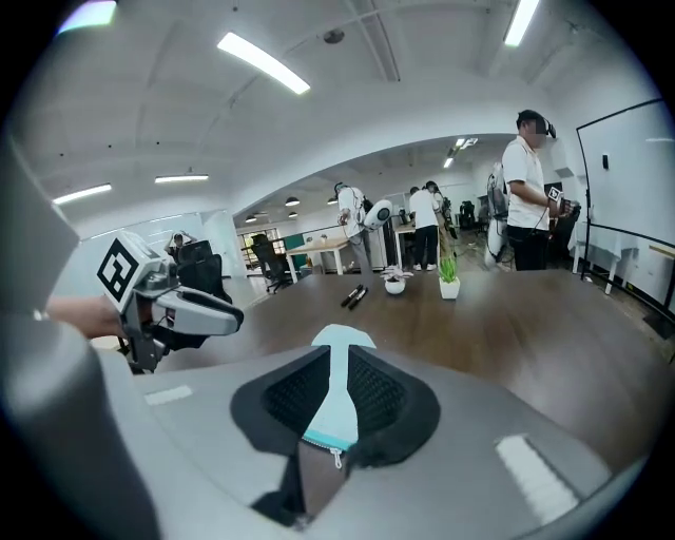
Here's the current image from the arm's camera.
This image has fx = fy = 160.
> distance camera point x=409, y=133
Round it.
1.9 m
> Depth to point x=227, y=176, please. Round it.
3.7 m
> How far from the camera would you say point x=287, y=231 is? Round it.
5.1 m
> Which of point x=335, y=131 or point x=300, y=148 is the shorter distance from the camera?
Point x=335, y=131
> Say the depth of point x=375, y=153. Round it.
2.4 m
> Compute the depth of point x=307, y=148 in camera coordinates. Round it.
2.7 m
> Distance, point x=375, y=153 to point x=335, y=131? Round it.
0.9 m
